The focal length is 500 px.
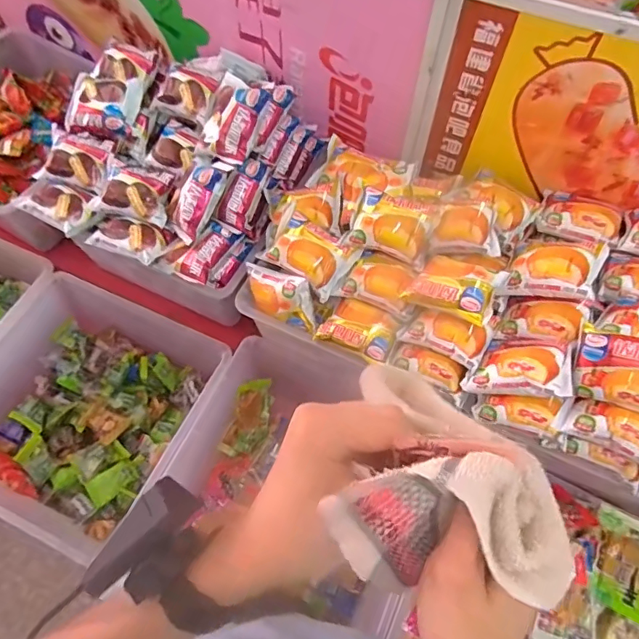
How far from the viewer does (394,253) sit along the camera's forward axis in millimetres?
544

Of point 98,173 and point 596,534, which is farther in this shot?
point 98,173

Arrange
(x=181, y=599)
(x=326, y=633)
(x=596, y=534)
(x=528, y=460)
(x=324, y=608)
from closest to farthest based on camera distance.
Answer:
(x=528, y=460), (x=181, y=599), (x=326, y=633), (x=596, y=534), (x=324, y=608)

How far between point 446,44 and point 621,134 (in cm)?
20.8

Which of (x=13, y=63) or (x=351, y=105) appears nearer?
(x=351, y=105)

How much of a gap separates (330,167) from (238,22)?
0.204 metres

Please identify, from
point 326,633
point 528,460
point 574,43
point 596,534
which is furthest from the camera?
point 596,534

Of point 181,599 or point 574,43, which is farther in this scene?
point 574,43

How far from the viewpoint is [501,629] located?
237 millimetres

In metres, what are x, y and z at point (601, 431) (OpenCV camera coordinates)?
(0.266, 0.106, 0.471)

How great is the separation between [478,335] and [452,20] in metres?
0.318

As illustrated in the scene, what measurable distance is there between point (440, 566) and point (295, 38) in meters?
0.577

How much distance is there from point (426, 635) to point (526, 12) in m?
0.517

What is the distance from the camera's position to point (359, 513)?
245mm

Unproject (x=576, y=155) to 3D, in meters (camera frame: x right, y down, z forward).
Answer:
(0.293, -0.187, 0.569)

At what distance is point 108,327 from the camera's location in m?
0.773

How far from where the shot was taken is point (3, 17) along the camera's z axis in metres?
0.799

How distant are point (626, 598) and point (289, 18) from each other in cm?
72.1

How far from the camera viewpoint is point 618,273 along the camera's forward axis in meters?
0.523

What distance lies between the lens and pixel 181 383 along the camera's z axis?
0.734 metres

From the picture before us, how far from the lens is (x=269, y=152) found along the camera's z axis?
2.041ft

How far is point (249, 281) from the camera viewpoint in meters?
0.594

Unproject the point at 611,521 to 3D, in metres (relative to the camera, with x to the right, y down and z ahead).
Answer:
(0.321, 0.222, 0.550)
